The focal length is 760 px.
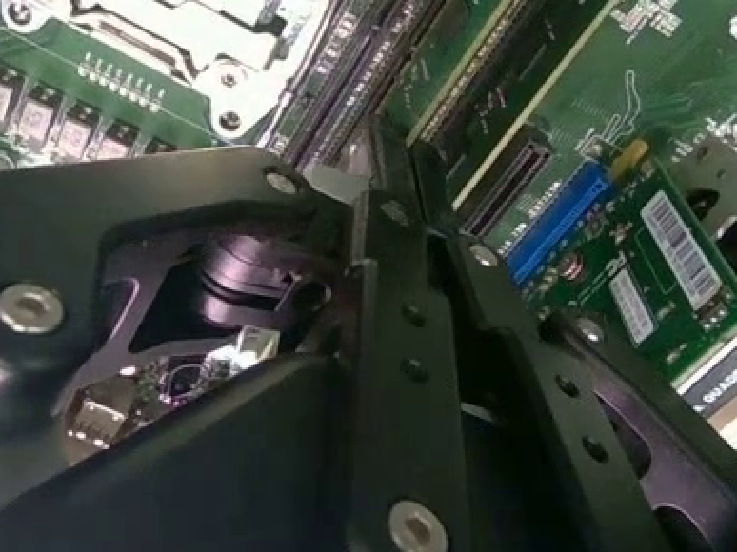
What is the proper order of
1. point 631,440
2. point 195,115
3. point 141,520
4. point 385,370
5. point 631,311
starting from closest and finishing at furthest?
point 141,520 < point 385,370 < point 631,440 < point 631,311 < point 195,115

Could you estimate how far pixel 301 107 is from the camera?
184mm

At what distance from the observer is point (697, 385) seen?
0.142 metres

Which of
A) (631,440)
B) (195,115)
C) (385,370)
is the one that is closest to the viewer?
(385,370)

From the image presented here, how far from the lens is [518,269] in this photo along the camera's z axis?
0.662 ft

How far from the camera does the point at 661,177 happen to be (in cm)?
16.6

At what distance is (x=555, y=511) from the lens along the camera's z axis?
3.28 inches

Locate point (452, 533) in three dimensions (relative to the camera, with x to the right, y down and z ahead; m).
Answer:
(0.007, 0.023, 0.070)

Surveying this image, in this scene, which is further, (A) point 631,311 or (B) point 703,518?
(A) point 631,311

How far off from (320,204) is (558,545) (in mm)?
65

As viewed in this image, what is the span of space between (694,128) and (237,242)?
0.419ft

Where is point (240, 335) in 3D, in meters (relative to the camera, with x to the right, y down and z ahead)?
(-0.021, 0.009, 0.122)

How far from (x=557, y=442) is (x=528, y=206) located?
0.120 m

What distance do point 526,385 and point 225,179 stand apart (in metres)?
0.050

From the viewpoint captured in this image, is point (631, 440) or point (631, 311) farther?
point (631, 311)

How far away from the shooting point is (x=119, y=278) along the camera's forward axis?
0.302ft

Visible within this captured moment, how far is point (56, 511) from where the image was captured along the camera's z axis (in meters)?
0.061

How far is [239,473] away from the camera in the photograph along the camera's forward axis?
72mm

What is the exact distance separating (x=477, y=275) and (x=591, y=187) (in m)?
0.075

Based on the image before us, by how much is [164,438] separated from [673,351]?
0.336ft

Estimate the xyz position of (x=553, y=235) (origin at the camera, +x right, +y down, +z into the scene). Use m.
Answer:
(0.047, -0.011, 0.194)

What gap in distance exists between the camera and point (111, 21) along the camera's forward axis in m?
0.169

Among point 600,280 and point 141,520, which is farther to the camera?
point 600,280
